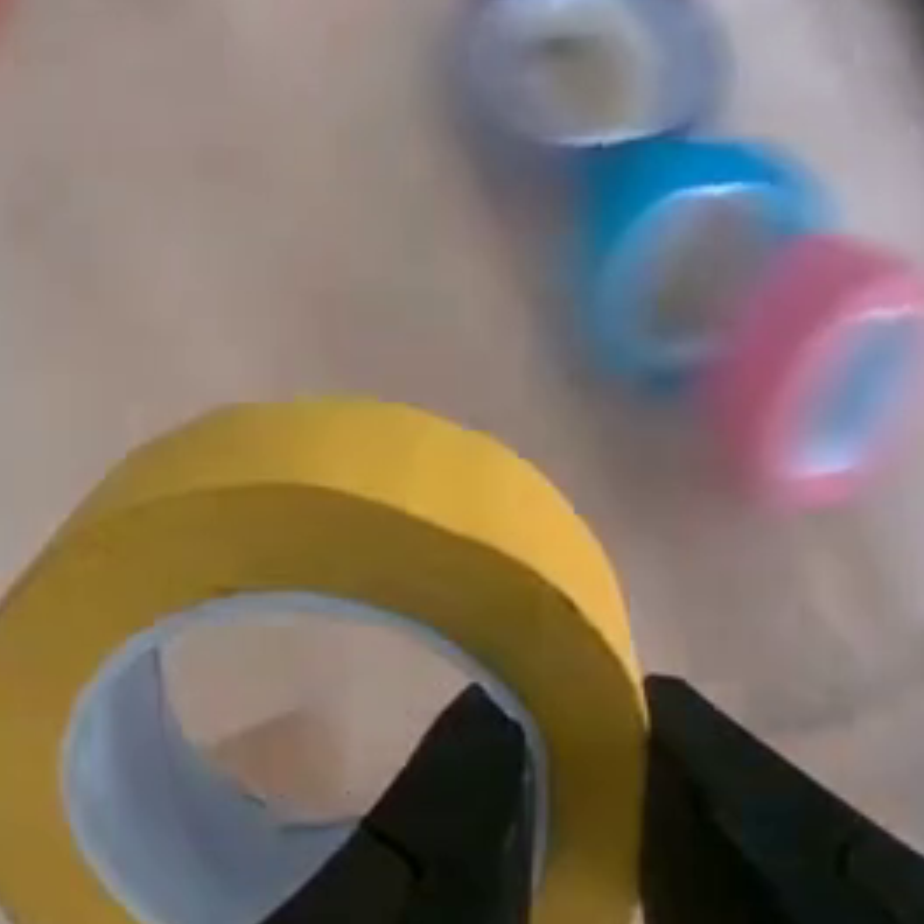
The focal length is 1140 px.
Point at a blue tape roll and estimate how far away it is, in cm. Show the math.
Pixel: (698, 201)
Edges: (582, 333), (754, 149)
Apparent size = sqrt((754 - 582)^2 + (333 - 149)^2) = 252 px
Physical size ≈ 5.7 cm
Depth = focal length * physical size / apparent size = 1140 * 5.7 / 252 = 25.8 cm
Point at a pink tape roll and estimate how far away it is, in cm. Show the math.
Pixel: (824, 369)
Edges: (761, 496), (883, 252)
Apparent size = sqrt((883 - 761)^2 + (496 - 252)^2) = 273 px
Physical size ≈ 6.1 cm
Depth = focal length * physical size / apparent size = 1140 * 6.1 / 273 = 25.5 cm
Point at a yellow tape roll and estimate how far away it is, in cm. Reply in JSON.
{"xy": [358, 509], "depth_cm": 9.0}
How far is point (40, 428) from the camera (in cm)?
26.5
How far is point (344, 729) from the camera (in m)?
0.272
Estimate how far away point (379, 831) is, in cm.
7.5
